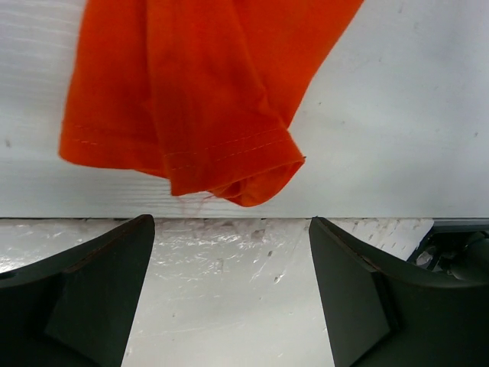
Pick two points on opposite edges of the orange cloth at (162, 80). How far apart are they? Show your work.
Actual span: about 10.5 cm
Edge pixels: (75, 66), (299, 102)
Span in pixels = sqrt((299 - 75)^2 + (102 - 66)^2) = 227 px
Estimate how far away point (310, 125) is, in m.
0.186
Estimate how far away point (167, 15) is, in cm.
11.6
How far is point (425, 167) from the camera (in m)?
0.258
